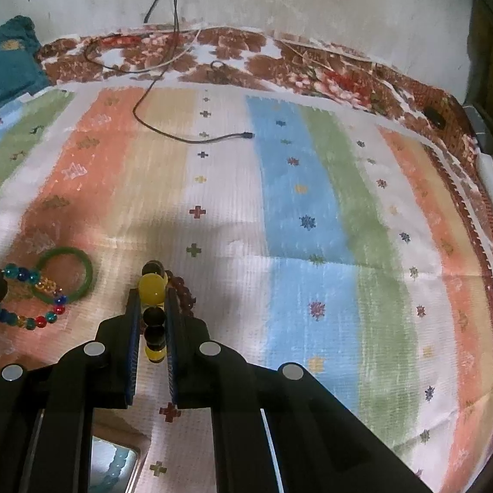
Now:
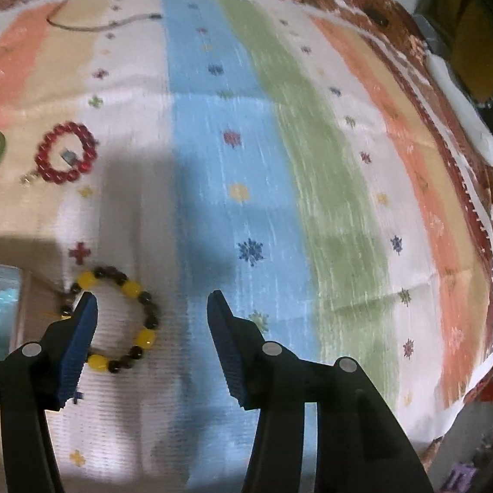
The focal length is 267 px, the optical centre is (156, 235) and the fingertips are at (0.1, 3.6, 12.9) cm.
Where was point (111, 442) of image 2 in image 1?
out of view
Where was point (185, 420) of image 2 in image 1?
out of view
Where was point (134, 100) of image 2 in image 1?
[233, 257]
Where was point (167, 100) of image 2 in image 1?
[266, 264]
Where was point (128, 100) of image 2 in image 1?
[227, 256]
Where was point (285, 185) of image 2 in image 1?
[353, 353]
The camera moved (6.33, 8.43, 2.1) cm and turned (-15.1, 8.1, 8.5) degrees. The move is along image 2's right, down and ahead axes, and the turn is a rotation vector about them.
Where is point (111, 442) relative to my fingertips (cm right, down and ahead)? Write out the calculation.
Match in image 1: out of view, so can't triangulate
Depth by eye ≈ 15.3 cm
Right of the camera ≈ -3.4 cm
Down from the camera ≈ 15.4 cm
From the fingertips = (right, down, depth) - fingertips = (-3.4, 15.4, 15.3) - (0.1, 3.6, 12.9) = (-3.5, 11.8, 2.4) cm
Would closing now pinch that exact spot? no
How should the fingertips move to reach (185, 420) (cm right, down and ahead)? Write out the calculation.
Match in image 1: out of view, so can't triangulate
Depth by eye ≈ 16.0 cm
Right of the camera ≈ 2.1 cm
Down from the camera ≈ 13.5 cm
From the fingertips = (right, down, depth) - fingertips = (2.1, 13.5, 16.0) - (0.1, 3.6, 12.9) = (2.0, 9.9, 3.1) cm
Would closing now pinch that exact spot? no
